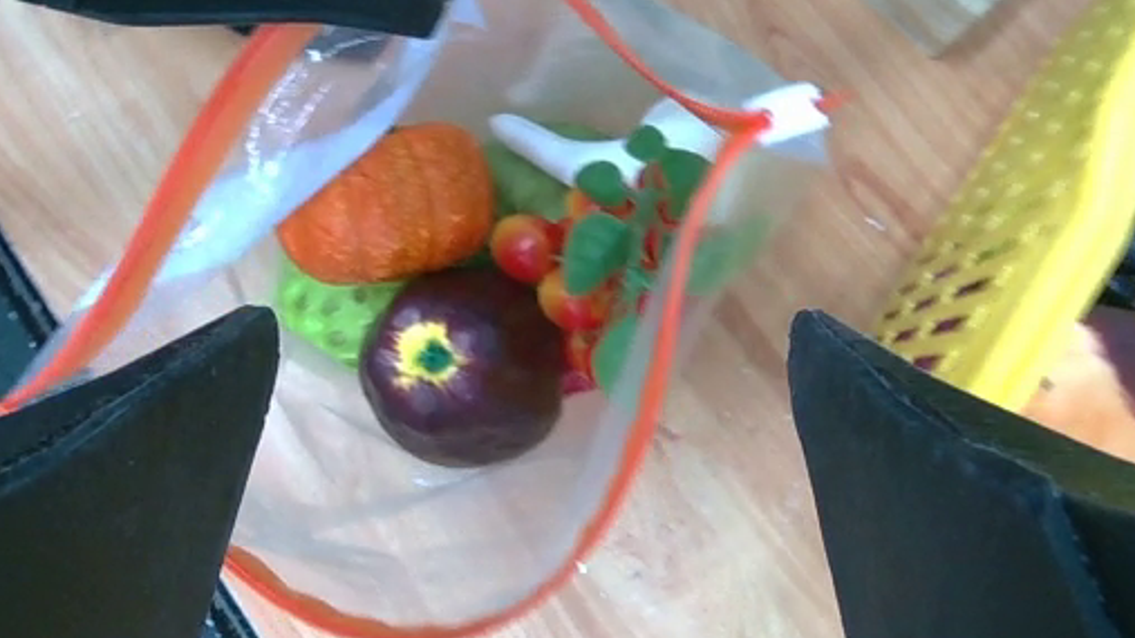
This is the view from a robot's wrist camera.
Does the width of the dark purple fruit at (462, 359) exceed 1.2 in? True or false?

true

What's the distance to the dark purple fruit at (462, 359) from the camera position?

10.9 in

